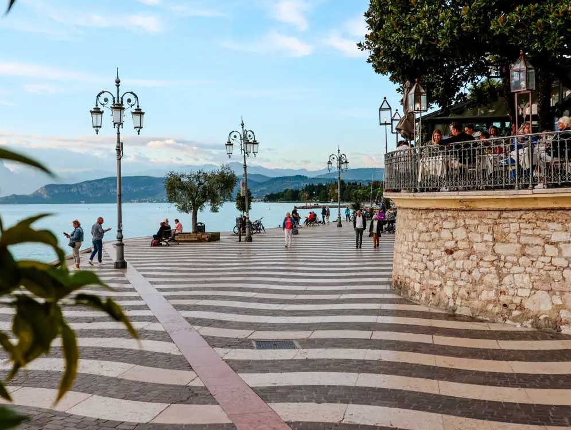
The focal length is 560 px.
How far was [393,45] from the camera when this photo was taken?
13.6 meters

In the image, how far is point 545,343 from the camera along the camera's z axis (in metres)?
8.86

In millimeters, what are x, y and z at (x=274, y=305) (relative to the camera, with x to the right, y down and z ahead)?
(-233, 1944, 11945)

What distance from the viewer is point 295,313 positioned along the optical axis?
11162 mm

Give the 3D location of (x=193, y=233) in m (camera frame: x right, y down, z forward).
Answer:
(-5.38, 1.09, 32.71)

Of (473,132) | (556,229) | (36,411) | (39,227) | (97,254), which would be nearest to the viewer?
(39,227)

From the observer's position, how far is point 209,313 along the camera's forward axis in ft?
36.7

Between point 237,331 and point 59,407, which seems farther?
point 237,331

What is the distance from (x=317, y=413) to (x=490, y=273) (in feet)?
19.3

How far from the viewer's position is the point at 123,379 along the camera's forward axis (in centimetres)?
713

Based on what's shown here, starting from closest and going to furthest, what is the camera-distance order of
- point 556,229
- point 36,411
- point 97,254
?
point 36,411 < point 556,229 < point 97,254

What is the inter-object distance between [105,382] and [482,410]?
451 cm

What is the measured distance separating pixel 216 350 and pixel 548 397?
4.59 meters

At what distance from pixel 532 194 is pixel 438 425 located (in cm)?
561

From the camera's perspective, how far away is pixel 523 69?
11568 mm

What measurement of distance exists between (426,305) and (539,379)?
15.8 ft

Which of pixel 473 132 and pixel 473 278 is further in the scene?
pixel 473 132

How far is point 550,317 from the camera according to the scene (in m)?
9.67

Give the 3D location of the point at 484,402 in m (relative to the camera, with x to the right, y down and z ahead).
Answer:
(2.24, 2.12, 6.30)

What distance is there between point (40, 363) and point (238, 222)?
2731 centimetres

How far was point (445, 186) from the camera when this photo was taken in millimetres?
11612

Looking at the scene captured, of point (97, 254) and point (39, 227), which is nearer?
point (39, 227)

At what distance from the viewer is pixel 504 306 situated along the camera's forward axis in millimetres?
10291
